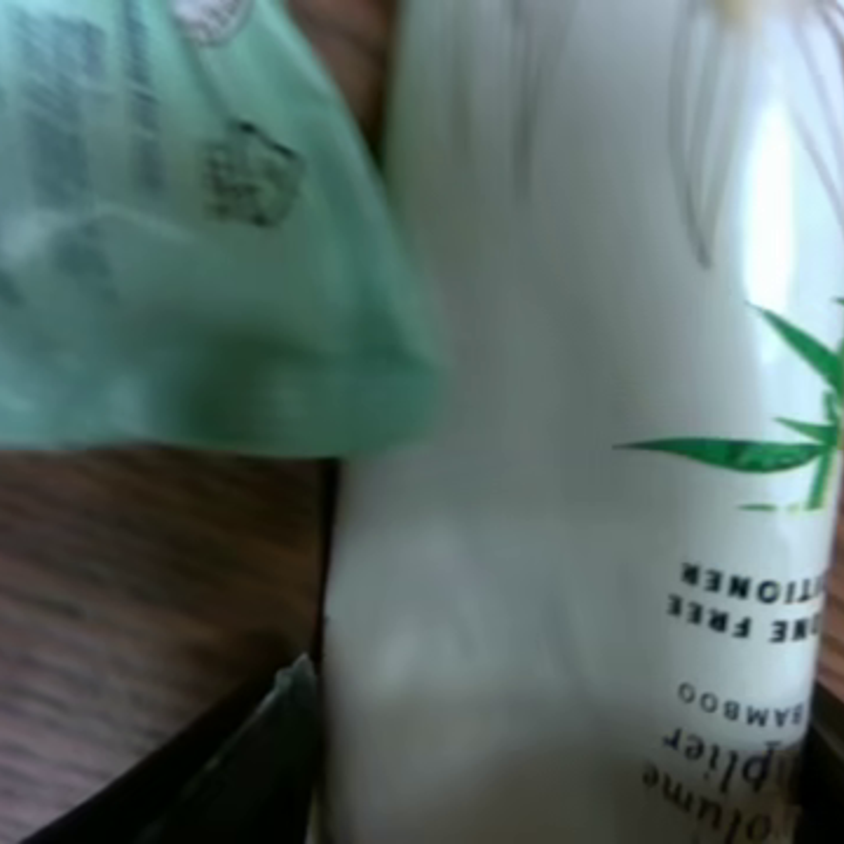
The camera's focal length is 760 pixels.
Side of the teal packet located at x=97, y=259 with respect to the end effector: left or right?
Left

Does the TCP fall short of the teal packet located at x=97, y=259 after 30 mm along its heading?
No

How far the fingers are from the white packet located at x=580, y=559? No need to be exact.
~3 cm

